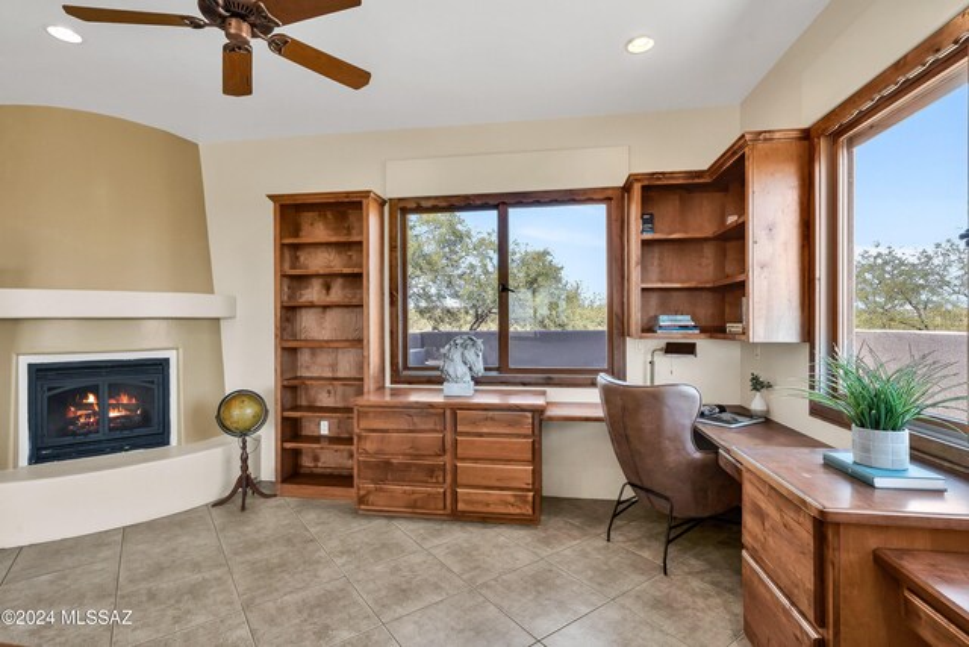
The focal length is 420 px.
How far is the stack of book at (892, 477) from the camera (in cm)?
134.1
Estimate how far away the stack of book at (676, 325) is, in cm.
289.1
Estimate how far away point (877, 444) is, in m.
1.400
